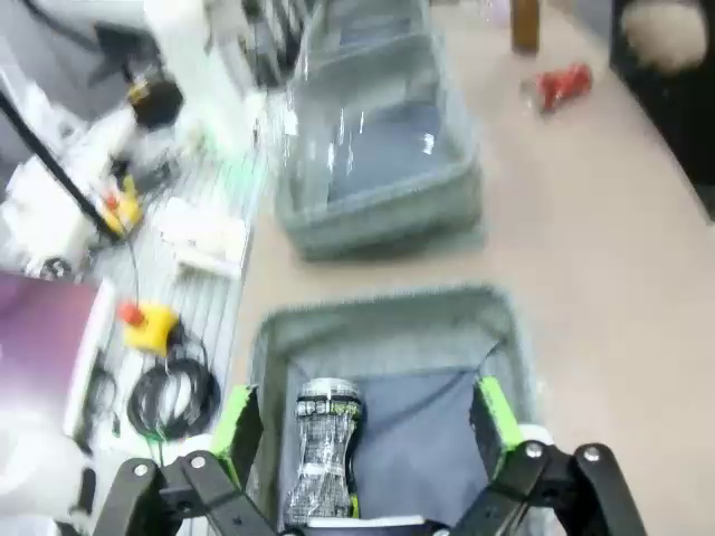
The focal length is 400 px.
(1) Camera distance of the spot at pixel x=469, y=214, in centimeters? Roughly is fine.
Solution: Roughly 41 cm.
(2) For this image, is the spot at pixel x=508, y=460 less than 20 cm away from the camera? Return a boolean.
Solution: True
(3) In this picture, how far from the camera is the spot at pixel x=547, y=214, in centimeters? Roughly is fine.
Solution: Roughly 43 cm.
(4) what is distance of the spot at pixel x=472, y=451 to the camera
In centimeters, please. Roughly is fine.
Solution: Roughly 31 cm.
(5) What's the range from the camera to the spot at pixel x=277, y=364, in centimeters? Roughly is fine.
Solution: Roughly 37 cm.
